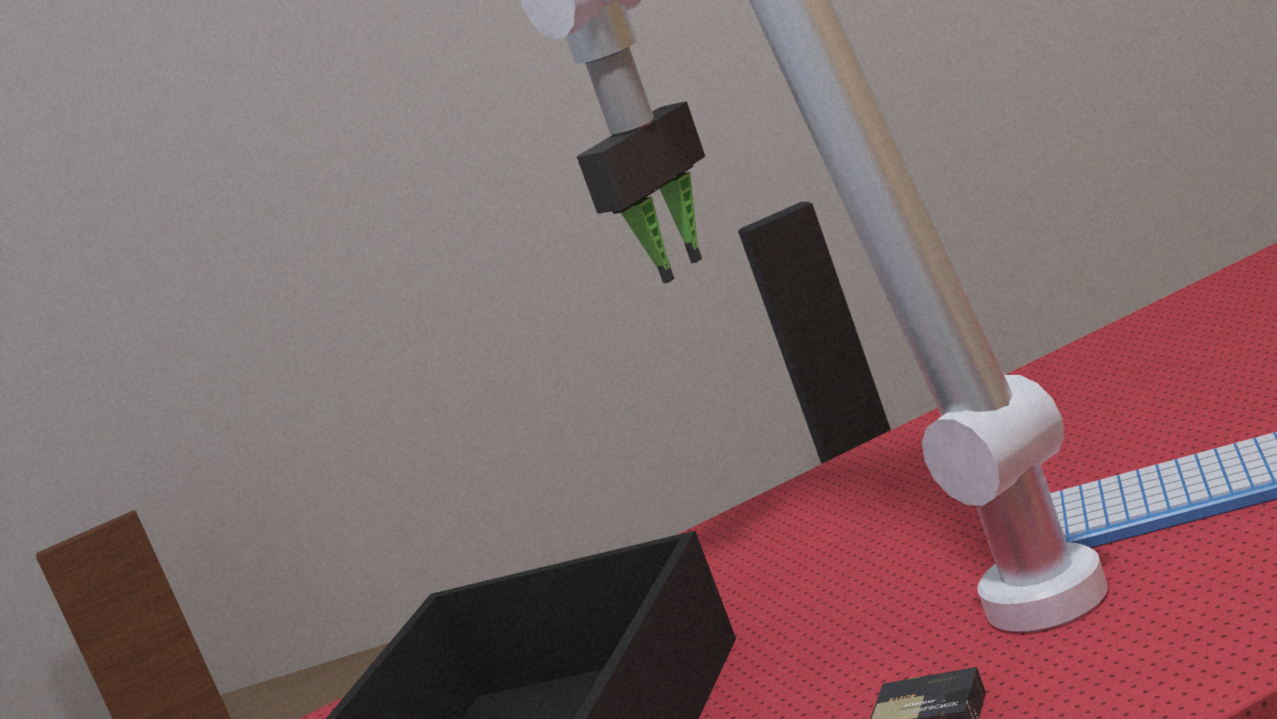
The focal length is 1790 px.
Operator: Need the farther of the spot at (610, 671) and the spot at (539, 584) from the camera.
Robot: the spot at (539, 584)
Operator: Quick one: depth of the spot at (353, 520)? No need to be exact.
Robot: about 4.1 metres
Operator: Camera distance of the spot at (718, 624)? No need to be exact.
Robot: about 1.7 metres
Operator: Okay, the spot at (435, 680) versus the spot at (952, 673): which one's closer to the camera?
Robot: the spot at (952, 673)
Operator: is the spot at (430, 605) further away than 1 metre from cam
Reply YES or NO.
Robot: YES
